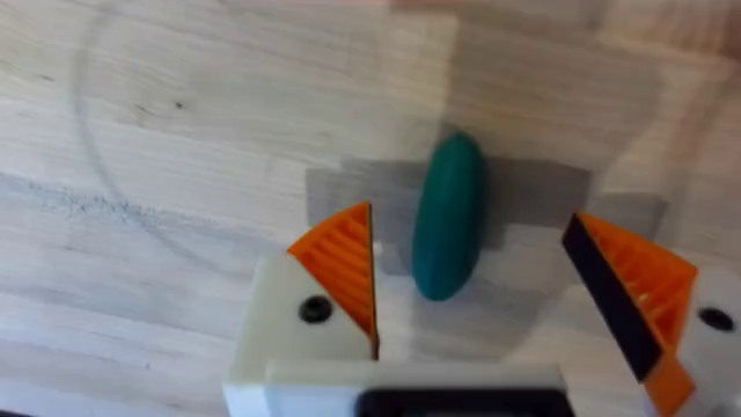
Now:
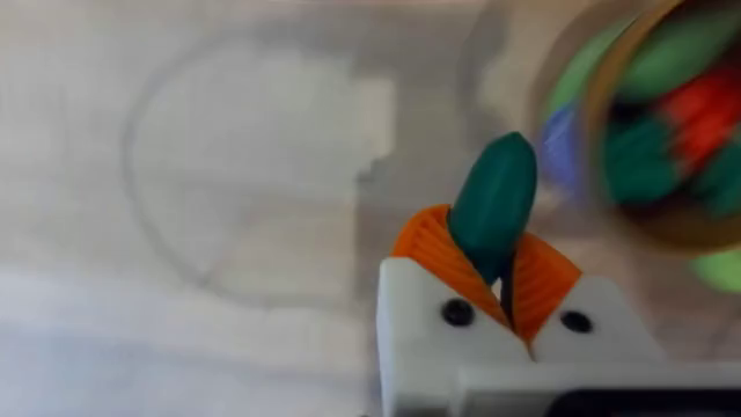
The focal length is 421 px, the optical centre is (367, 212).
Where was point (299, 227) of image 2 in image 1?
[321, 27]
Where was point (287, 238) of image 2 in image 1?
[301, 45]
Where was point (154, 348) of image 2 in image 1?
[112, 210]
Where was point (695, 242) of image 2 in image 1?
out of view
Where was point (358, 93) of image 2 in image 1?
out of view
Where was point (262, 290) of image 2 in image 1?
[261, 135]
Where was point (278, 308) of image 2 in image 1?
[286, 167]
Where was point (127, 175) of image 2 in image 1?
out of view
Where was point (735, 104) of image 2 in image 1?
out of view
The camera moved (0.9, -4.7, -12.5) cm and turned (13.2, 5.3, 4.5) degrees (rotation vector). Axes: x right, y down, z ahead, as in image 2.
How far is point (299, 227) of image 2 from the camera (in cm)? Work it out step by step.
Match in image 1: (321, 27)
Lens distortion: small
With the camera's turn undone = (321, 27) rotated by (-13.2, -5.3, -4.5) degrees = (275, 137)
Disparity in y = 137 - 227 = -90 px
Pixels from centre = 137 - 212 = -75 px
Depth = (focal length * move down - pixels from centre * move ahead) / disparity = (421 * (-4.7) - (-75) * (-12.5)) / (-90) = (-1978.7 - 937.5) / (-90) = -2916.2 / (-90) = 32.4 cm
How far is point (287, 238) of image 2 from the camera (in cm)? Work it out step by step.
Match in image 1: (301, 45)
Lens distortion: small
With the camera's turn undone = (301, 45) rotated by (-13.2, -5.3, -4.5) degrees = (257, 154)
Disparity in y = 154 - 238 = -84 px
Pixels from centre = 154 - 212 = -58 px
Depth = (focal length * move down - pixels from centre * move ahead) / disparity = (421 * (-4.7) - (-58) * (-12.5)) / (-84) = (-1978.7 - 725) / (-84) = -2703.7 / (-84) = 32.2 cm
